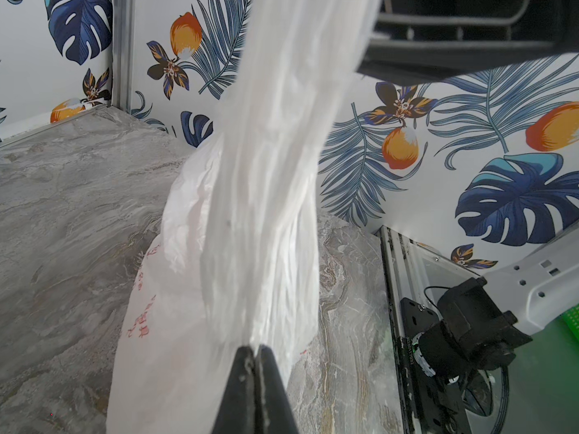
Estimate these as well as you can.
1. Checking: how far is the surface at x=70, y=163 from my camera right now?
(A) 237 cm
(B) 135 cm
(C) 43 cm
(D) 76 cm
C
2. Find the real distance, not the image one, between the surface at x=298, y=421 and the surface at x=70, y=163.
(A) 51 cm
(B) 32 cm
A
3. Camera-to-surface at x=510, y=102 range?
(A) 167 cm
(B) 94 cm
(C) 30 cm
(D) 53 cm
D
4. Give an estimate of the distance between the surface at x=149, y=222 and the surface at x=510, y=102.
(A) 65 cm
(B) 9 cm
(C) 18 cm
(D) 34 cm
A
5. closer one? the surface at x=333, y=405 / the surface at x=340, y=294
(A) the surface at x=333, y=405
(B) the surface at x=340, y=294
A
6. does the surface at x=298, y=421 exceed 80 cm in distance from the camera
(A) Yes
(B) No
B
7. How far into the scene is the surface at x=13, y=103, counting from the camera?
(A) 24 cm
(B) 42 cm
B
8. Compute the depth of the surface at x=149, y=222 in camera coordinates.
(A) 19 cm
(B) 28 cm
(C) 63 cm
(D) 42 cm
D
